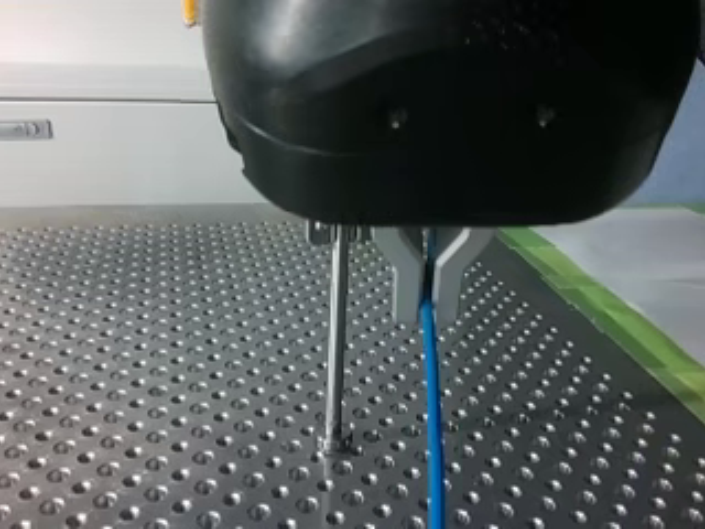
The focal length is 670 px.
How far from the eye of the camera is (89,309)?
0.437 m

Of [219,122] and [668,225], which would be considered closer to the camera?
[668,225]

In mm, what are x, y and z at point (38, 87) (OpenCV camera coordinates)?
(-460, -260, 1010)

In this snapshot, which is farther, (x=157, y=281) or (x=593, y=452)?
(x=157, y=281)

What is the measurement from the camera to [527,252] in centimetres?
58.1

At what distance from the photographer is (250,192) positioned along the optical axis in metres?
1.130

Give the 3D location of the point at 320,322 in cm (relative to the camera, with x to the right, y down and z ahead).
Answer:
(-2.1, 3.8, 43.5)

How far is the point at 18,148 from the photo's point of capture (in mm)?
1024

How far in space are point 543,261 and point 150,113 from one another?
0.714 m

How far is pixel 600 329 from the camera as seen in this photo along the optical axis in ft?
1.459

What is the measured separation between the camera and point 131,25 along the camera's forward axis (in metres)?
1.261

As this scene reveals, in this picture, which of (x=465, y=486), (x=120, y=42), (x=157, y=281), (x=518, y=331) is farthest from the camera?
(x=120, y=42)

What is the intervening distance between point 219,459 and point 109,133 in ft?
2.808

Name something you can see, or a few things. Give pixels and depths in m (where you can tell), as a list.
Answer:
- blue cable [432, 430]
- thin metal post [338, 331]: 0.293 m

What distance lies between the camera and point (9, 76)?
108.6 cm

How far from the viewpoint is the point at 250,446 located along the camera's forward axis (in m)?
0.313

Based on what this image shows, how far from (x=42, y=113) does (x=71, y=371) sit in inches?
30.26

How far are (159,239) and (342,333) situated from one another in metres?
0.318
